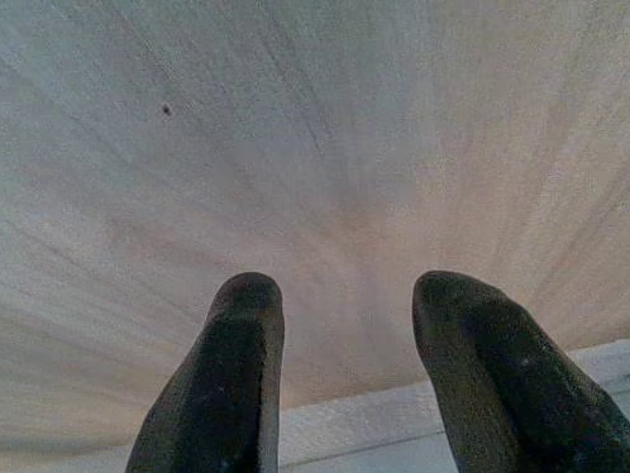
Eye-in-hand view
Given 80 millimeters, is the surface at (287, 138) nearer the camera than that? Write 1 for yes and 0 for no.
0
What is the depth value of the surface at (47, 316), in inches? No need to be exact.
~6 inches
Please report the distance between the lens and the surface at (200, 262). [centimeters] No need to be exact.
~14 centimeters
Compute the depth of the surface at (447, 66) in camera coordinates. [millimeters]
~95 millimeters
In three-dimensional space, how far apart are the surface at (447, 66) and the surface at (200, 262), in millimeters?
~85 millimeters
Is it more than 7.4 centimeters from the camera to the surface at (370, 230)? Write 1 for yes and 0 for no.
1
